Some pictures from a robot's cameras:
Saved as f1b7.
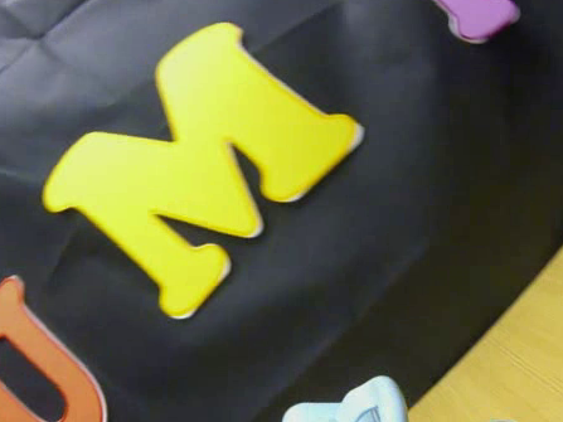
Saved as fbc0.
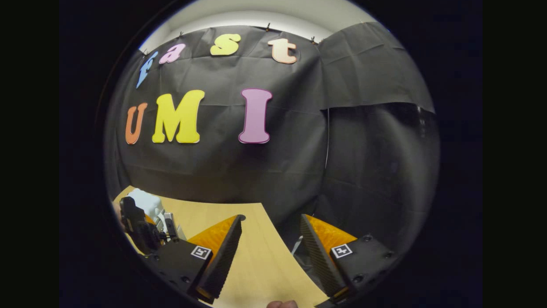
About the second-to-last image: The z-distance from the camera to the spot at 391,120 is 46.4 centimetres.
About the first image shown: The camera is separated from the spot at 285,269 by 45.8 centimetres.
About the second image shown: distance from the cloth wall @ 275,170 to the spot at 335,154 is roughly 38.3 centimetres
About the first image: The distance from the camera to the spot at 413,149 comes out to 46.2 centimetres.
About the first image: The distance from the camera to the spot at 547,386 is 30.1 centimetres.
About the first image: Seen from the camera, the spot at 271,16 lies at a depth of 47.5 centimetres.
